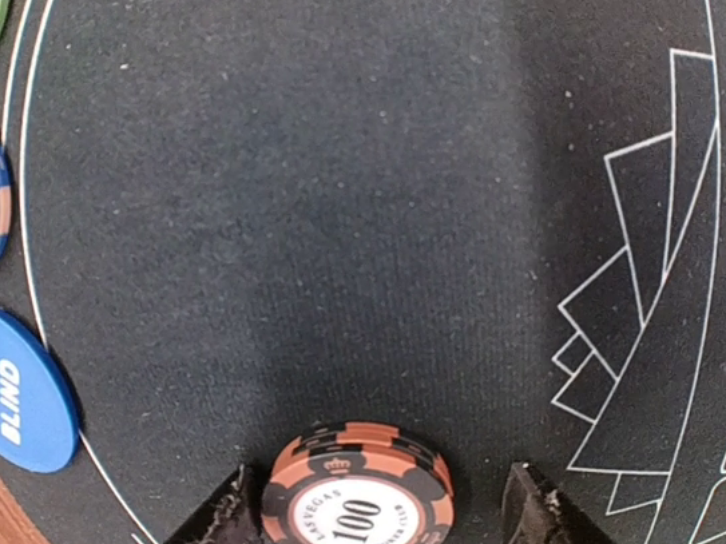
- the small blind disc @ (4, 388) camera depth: 3.4in.
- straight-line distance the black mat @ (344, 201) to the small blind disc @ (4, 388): 3.8in.
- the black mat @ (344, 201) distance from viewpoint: 2.9in.
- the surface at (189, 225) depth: 3.0in.
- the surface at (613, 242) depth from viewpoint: 3.0in.
